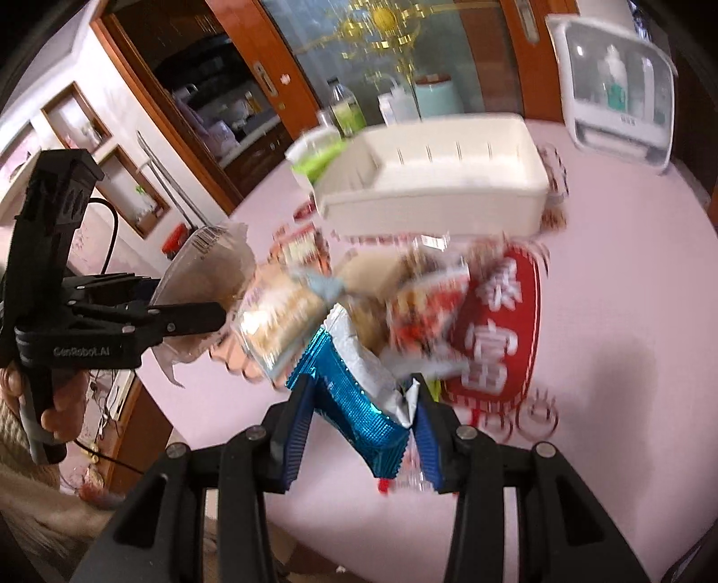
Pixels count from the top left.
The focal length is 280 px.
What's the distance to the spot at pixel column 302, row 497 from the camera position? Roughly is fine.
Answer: 22 cm
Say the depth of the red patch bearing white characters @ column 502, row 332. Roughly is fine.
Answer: 25 cm
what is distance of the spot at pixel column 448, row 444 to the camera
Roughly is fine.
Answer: 7 cm
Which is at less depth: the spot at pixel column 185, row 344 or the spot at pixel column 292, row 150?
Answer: the spot at pixel column 185, row 344
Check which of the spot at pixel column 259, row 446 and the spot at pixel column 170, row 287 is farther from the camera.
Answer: the spot at pixel column 170, row 287
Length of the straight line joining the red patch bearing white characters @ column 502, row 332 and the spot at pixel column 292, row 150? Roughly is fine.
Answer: 51 cm
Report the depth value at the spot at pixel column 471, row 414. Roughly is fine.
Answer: 22 cm
